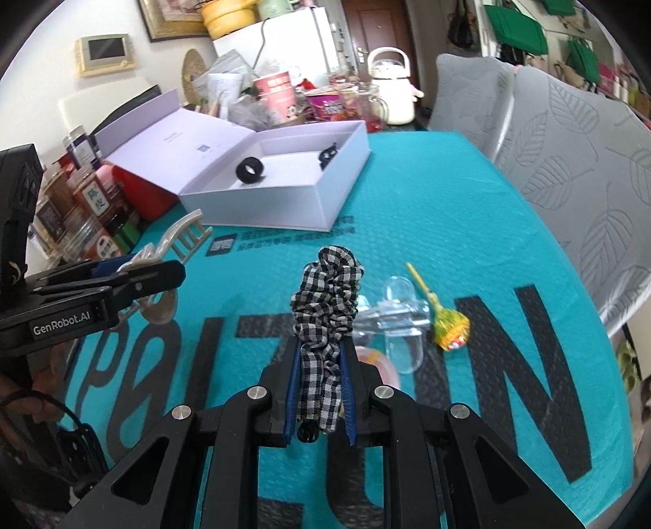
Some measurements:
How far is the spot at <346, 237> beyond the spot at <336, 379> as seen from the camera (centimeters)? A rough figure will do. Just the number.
15

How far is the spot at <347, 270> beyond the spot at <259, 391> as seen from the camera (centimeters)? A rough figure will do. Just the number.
5

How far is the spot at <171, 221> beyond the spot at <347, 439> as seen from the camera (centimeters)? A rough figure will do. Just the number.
26

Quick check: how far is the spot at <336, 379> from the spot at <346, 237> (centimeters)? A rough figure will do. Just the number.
17

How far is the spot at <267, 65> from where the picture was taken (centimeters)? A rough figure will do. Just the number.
58

